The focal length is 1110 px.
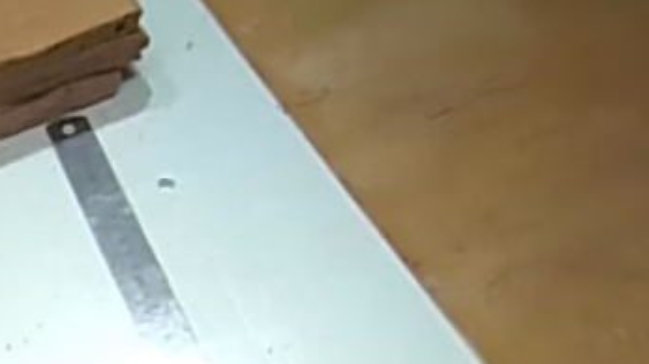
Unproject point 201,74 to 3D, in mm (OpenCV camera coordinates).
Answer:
(-80, -70, 720)

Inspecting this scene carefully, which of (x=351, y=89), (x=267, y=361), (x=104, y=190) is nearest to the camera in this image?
(x=267, y=361)

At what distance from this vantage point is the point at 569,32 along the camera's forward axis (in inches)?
29.72

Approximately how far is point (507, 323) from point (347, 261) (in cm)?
9.1

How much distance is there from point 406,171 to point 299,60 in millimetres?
115

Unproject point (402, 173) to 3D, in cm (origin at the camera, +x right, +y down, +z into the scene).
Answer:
(4.5, -0.5, 67.2)

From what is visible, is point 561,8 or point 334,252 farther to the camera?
point 561,8

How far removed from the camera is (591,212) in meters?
0.656

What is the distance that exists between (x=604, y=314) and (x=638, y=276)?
31 millimetres

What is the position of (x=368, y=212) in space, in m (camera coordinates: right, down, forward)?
(0.025, 0.018, 0.652)

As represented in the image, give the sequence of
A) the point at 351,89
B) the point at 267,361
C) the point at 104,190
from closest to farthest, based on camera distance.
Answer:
the point at 267,361 → the point at 104,190 → the point at 351,89

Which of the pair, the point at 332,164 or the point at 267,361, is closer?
the point at 267,361

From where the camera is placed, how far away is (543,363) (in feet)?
1.972

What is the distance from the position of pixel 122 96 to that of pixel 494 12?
0.839 feet

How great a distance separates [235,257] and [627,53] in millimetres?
291

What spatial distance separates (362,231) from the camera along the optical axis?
0.642 meters

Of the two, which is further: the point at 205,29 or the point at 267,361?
the point at 205,29

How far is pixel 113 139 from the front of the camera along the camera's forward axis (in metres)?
0.675

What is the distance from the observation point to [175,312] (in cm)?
59.9

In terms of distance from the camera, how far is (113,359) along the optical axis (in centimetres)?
57.9

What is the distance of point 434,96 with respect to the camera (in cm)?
71.5

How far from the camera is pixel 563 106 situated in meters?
0.708

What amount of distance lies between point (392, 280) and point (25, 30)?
259 mm
